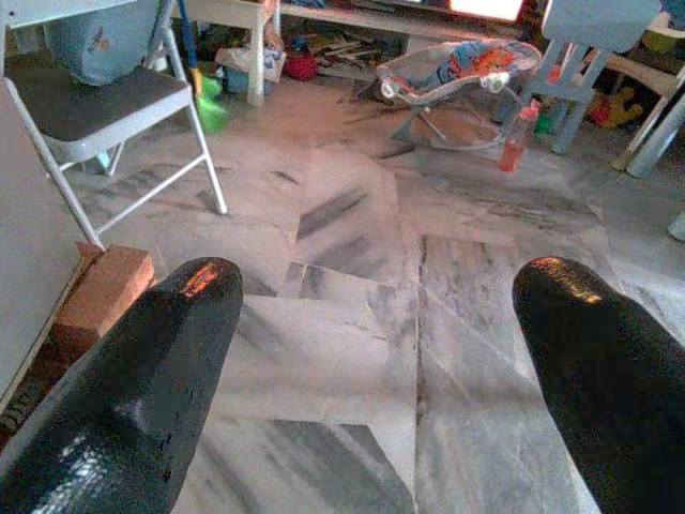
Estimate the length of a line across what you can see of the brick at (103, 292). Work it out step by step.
True span ≈ 22.4 cm
Edge pixels: (56, 344), (143, 250)
Span in pixels = √((143 − 56)² + (344 − 250)²) = 128 px
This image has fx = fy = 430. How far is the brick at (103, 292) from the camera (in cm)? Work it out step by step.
Depth = focal length × true span ÷ span in pixels = 430 × 22.4 ÷ 128 = 75.2 cm
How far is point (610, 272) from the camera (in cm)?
135.0
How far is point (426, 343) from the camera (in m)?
1.043
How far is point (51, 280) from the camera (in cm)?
69.7
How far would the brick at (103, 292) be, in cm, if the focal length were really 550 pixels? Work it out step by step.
Depth = focal length × true span ÷ span in pixels = 550 × 22.4 ÷ 128 = 96.2 cm
